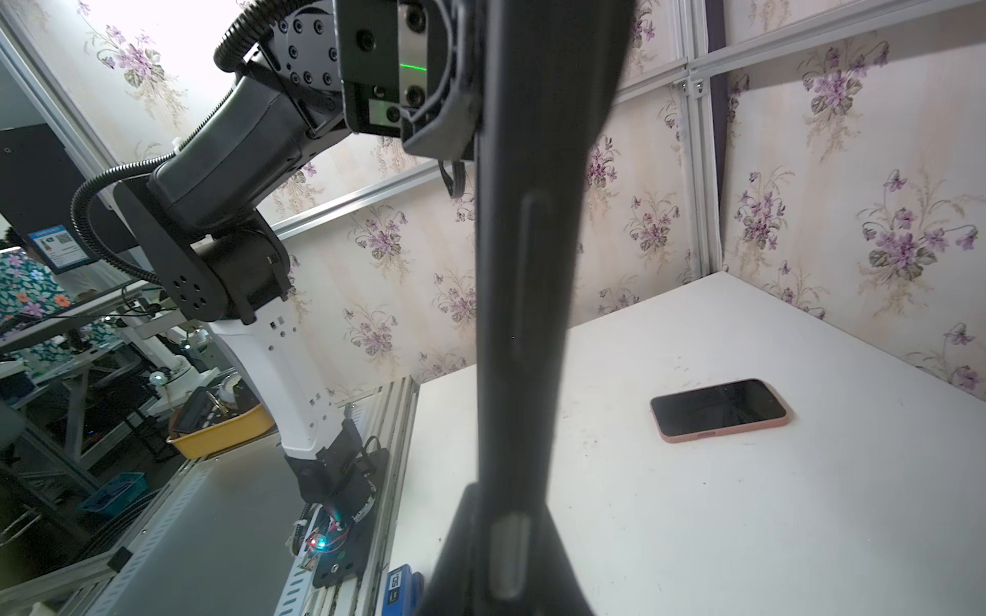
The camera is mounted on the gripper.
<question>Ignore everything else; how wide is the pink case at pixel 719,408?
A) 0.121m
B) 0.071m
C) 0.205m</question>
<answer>B</answer>
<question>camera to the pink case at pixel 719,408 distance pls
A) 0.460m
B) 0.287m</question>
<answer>A</answer>
